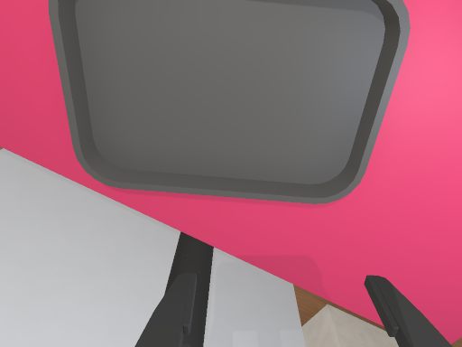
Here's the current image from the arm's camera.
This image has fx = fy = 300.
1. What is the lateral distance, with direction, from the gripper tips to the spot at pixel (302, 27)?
4.6cm right
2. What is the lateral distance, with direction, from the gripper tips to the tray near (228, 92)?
2.3cm left
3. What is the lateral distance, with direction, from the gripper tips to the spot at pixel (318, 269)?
10.3cm right
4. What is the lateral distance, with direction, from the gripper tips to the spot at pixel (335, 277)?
12.9cm right
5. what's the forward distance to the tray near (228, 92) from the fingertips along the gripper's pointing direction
approximately 22.6cm
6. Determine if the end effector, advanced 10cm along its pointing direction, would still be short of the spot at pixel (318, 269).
yes
